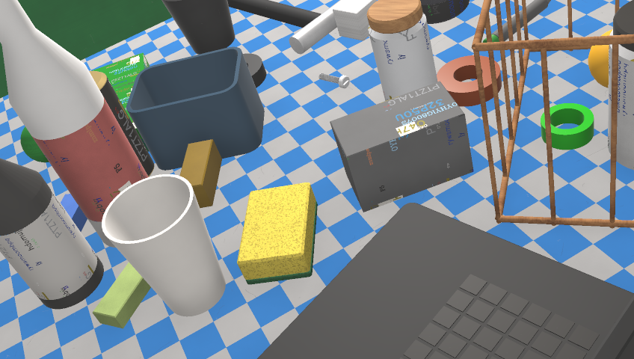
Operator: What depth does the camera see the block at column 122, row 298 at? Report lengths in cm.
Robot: 66.0 cm
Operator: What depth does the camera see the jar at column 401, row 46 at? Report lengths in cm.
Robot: 70.8 cm
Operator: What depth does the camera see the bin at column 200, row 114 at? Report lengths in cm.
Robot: 77.2 cm
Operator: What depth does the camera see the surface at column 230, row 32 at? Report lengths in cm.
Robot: 100.5 cm
